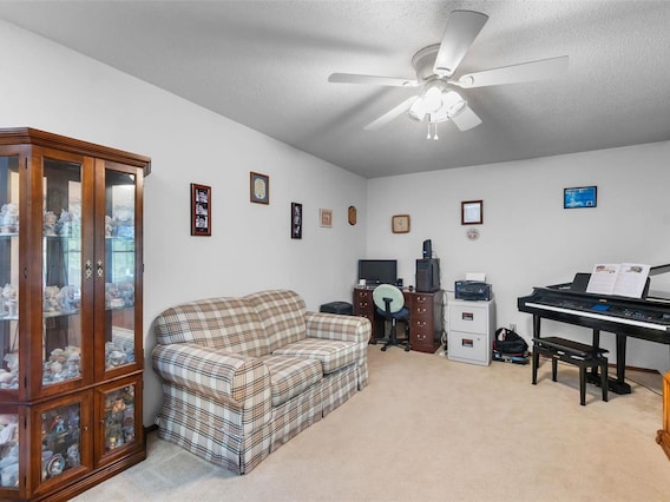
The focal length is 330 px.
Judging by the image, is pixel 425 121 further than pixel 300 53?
Yes

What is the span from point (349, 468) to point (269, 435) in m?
0.53

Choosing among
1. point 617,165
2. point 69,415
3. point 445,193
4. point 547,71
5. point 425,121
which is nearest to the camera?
point 547,71

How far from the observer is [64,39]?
1.88 metres

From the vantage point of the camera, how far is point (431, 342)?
4135mm

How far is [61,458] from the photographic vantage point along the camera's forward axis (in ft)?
5.73

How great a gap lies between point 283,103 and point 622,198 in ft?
12.2

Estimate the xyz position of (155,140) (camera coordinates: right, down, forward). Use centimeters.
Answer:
(-129, -79, 243)

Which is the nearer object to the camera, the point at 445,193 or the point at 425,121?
the point at 425,121

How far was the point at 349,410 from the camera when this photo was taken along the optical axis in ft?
8.73

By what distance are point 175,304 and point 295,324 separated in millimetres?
1095

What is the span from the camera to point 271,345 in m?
2.91

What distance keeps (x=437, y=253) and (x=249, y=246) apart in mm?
2693

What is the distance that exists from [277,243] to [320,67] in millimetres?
1864

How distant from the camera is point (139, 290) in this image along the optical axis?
6.71 ft

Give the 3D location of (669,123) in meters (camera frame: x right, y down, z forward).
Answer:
(2.94, -1.12, 2.86)

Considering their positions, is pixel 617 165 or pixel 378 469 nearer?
pixel 378 469

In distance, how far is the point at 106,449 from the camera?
6.24 feet

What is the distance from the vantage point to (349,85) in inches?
89.2

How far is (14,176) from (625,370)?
207 inches

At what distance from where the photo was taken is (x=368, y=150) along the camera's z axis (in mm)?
3742

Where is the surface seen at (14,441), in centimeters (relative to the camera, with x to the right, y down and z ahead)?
(-157, 93, 167)

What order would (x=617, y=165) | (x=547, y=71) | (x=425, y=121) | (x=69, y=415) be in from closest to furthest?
(x=547, y=71) < (x=69, y=415) < (x=425, y=121) < (x=617, y=165)
